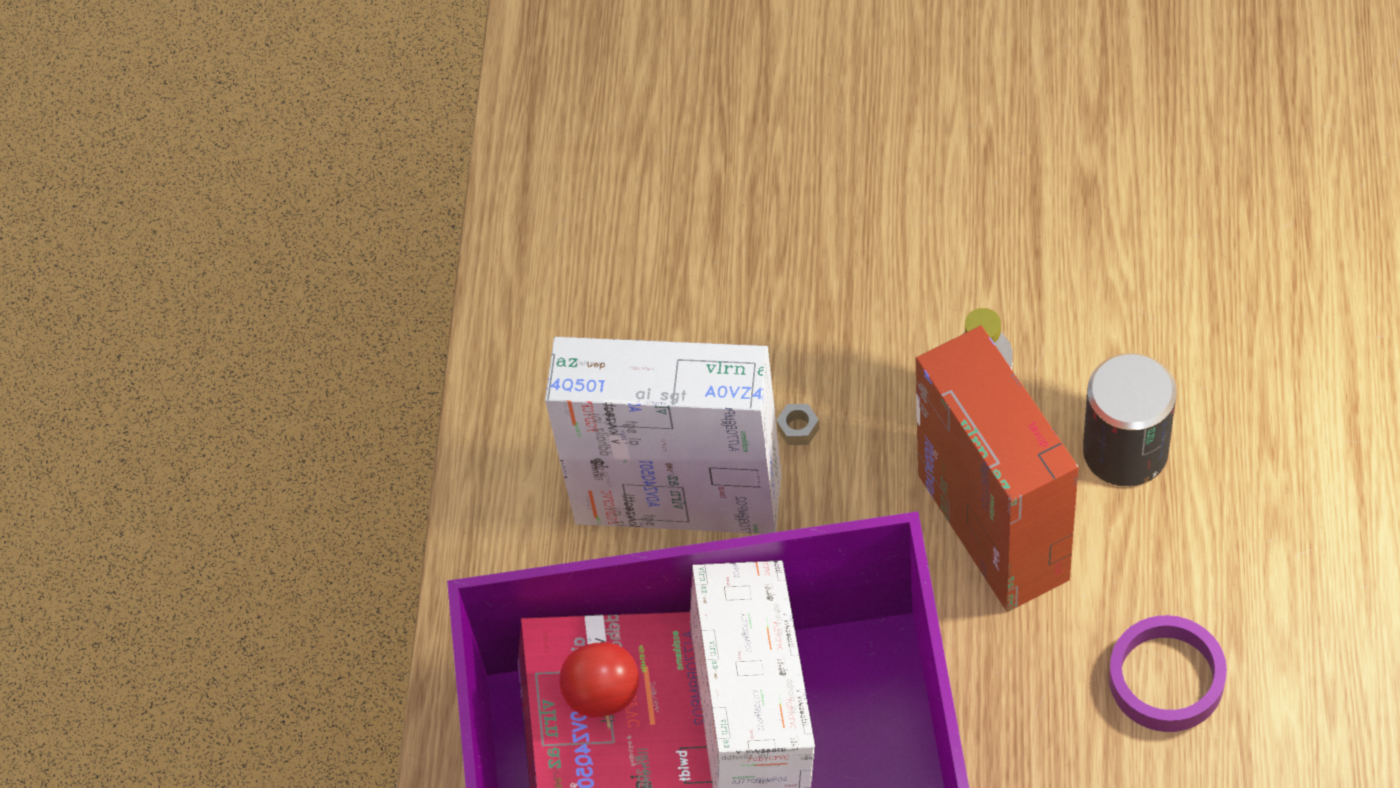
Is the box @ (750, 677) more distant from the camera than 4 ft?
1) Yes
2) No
1
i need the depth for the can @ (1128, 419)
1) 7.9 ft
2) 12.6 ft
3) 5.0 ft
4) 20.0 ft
1
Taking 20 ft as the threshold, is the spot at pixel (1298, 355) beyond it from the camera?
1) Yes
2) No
2
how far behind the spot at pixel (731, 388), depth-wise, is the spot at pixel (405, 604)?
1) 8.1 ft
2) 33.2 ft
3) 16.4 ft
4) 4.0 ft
4
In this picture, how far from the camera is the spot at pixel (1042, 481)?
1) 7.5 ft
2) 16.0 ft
1
